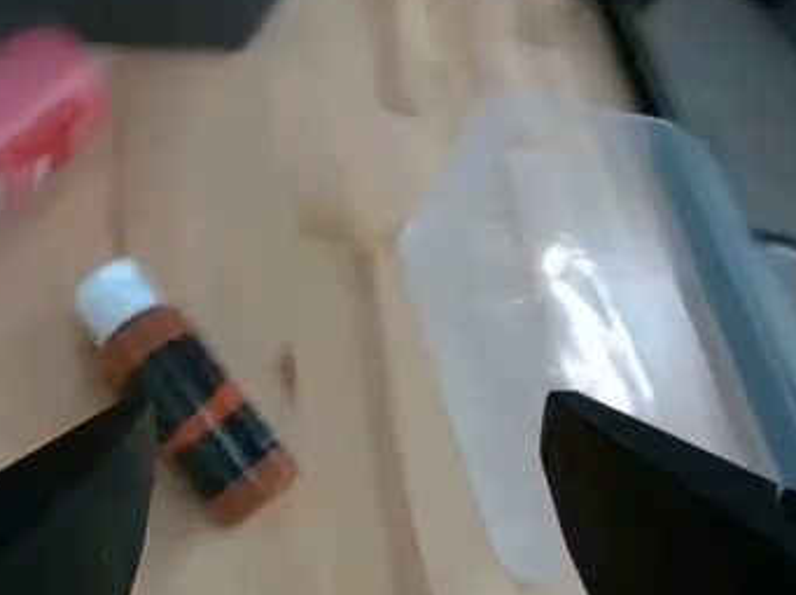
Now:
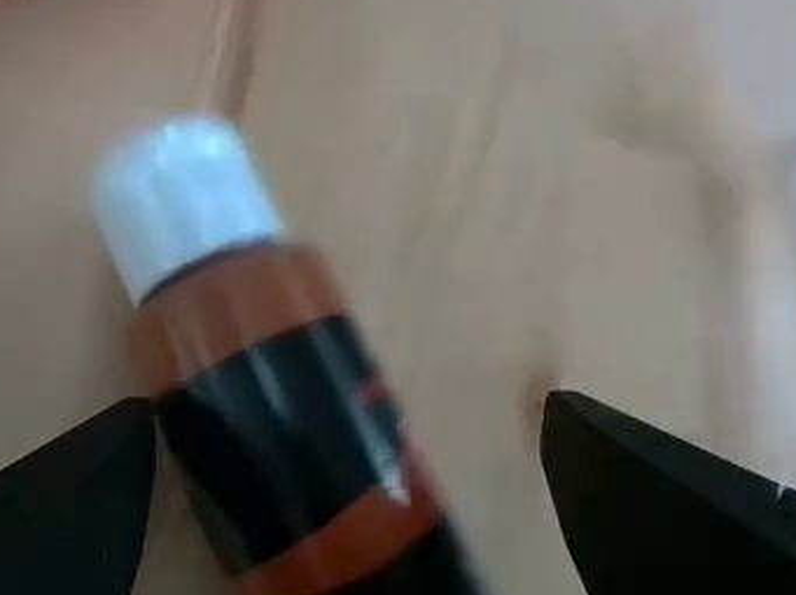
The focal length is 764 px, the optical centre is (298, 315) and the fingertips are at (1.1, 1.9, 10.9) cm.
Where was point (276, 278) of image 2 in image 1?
[161, 322]
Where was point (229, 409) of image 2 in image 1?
[152, 378]
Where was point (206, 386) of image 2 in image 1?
[142, 369]
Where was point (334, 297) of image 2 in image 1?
[195, 324]
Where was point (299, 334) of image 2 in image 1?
[177, 343]
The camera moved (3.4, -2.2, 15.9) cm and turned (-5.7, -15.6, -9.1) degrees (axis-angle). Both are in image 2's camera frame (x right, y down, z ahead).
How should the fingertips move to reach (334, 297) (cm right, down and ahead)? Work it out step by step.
In image 1: (195, 324)
Lens distortion: small
Without the rotation = (195, 324) rotated by (5.7, 15.6, 9.1) degrees = (410, 248)
Disparity in x = 410 − 334 = 76 px
Pixels from centre = 410 − 298 = 112 px
Depth = (focal length × move right − pixels from centre × move ahead) ÷ disparity = (764 × 3.4 − 112 × 15.9) ÷ 76 = (2597.6 − 1780.8) ÷ 76 = 816.8 ÷ 76 = 10.7 cm
Right of the camera = (x − centre x) × depth ÷ focal length = (334 − 298) × 10.7 ÷ 764 = 0.5 cm
Down from the camera = (y − centre y) × depth ÷ focal length = (297 − 315) × 10.7 ÷ 764 = -0.3 cm
From the fingertips = (right, down, depth) − fingertips = (0.5, -0.3, 10.7) − (1.1, 1.9, 10.9) = (-0.6, -2.2, -0.2) cm
Between the fingers? no
